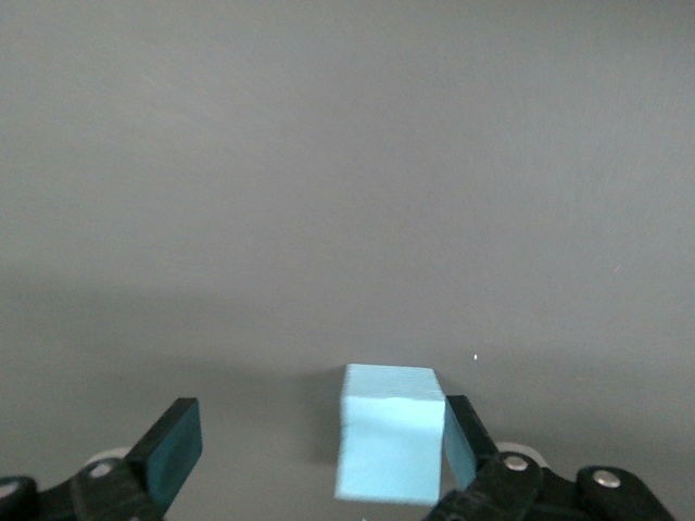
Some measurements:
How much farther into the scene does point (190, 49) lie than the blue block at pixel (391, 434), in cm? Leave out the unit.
5.3
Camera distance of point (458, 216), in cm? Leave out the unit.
28.6
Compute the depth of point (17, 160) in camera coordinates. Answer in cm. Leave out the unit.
29.9
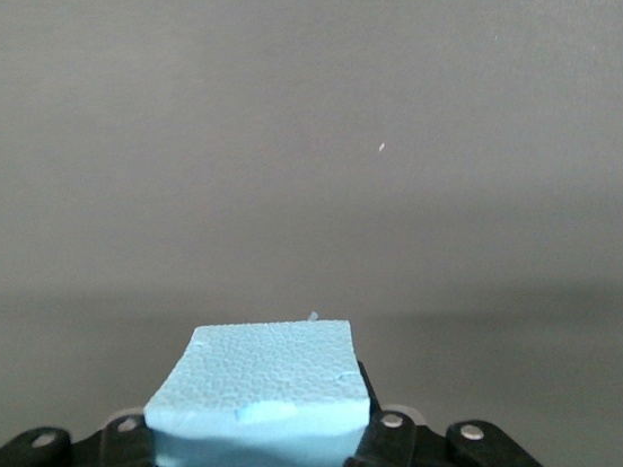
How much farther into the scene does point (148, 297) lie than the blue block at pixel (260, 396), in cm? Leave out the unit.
24.4
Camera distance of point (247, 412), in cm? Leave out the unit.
11.7
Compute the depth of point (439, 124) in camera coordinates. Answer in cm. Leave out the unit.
32.9
